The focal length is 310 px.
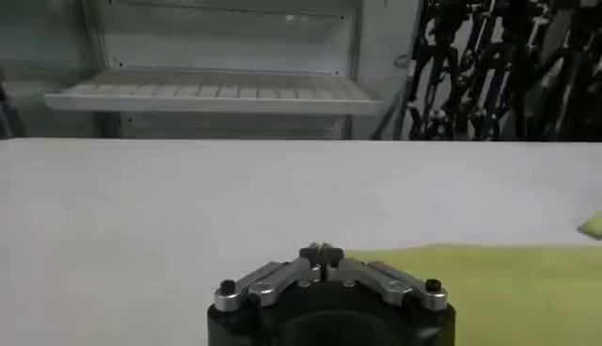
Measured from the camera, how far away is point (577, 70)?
3.661 ft

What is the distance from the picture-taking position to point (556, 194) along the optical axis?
0.36m

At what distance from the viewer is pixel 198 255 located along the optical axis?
0.24 m

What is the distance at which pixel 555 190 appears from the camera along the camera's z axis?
36.9 centimetres

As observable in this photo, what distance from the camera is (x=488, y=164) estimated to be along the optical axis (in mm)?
421

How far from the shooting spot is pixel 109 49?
1051mm

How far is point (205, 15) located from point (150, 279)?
105.8cm

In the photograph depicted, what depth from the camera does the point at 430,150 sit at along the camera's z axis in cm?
44.9

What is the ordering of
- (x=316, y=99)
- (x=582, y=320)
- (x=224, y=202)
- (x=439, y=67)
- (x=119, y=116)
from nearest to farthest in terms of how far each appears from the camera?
(x=582, y=320) → (x=224, y=202) → (x=316, y=99) → (x=439, y=67) → (x=119, y=116)

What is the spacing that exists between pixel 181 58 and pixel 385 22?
2.335ft

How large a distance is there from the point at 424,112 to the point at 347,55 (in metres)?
0.36

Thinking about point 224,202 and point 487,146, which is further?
point 487,146

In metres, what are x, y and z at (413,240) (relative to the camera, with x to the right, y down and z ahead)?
(0.098, 0.056, 0.272)

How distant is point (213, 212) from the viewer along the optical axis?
0.944ft

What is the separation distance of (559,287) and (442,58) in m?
0.92

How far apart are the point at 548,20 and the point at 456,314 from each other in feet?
4.90

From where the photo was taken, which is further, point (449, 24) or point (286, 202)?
point (449, 24)

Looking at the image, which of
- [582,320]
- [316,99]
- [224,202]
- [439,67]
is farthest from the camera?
[439,67]

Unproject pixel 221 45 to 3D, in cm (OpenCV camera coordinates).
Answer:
(-28.5, -46.5, 109.6)

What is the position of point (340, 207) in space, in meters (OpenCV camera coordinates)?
(0.039, 0.030, 0.311)

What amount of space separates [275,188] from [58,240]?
0.624 ft

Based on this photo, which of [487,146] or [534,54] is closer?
[487,146]

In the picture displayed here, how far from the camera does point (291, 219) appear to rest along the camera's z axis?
28.7 cm
